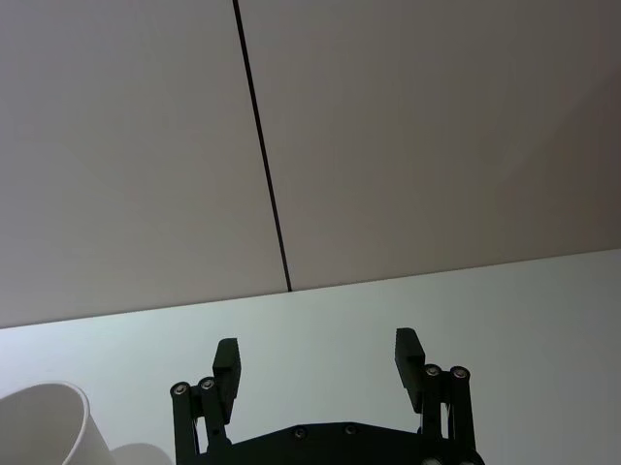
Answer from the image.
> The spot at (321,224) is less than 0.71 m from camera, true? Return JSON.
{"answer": true}
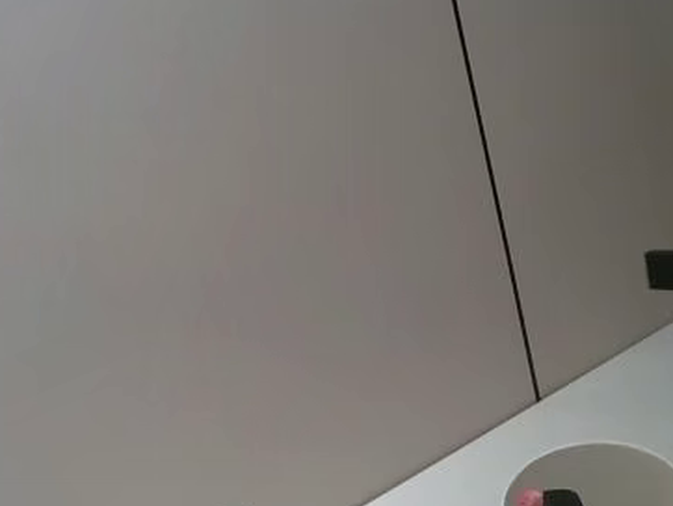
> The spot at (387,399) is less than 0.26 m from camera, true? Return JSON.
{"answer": false}
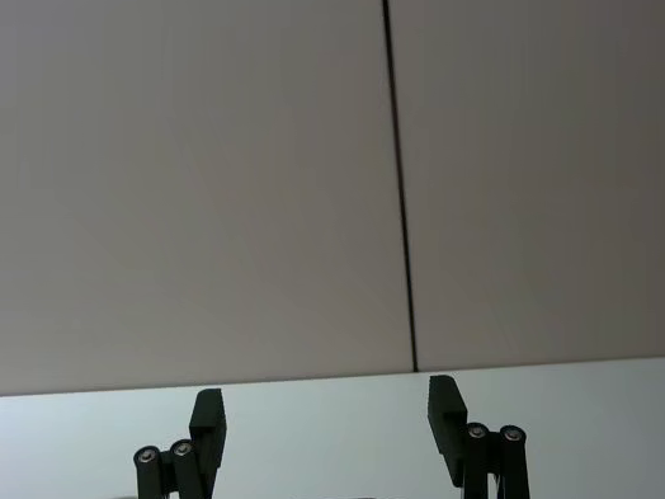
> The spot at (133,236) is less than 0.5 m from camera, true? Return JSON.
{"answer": true}
